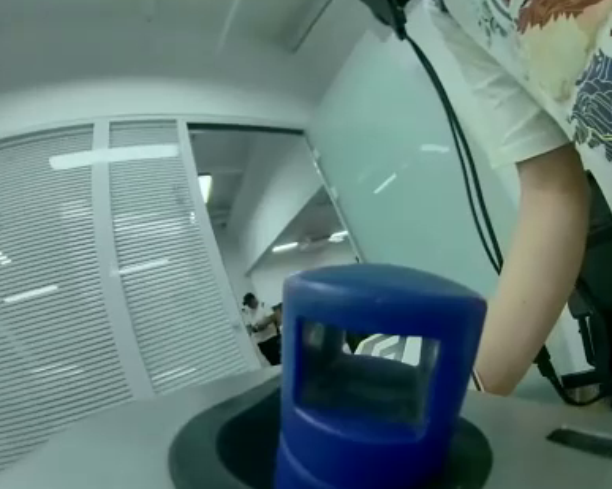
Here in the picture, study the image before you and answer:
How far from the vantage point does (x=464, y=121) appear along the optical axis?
1112 mm

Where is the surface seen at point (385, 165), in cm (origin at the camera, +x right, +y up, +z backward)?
(46.2, 47.0, -132.7)

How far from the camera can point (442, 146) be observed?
41.66 inches

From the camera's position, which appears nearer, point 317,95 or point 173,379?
point 173,379

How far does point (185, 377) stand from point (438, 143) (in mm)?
1597

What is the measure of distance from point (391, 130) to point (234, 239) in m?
4.435

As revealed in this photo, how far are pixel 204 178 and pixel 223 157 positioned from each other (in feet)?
2.627

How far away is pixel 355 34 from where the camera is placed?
1763 mm

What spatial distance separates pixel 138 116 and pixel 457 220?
1.875m

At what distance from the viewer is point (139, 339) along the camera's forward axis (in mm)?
833

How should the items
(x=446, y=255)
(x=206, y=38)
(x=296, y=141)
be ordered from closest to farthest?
(x=446, y=255) < (x=206, y=38) < (x=296, y=141)

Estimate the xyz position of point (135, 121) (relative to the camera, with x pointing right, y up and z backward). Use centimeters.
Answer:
(-99.1, 70.7, -114.5)

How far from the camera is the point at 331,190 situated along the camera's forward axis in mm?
1748

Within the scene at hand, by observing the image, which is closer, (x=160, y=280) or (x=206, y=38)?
(x=160, y=280)

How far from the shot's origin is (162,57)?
140.3 cm

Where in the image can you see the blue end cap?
[370,371]

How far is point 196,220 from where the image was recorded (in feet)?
3.750

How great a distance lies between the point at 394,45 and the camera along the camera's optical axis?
1.304 m
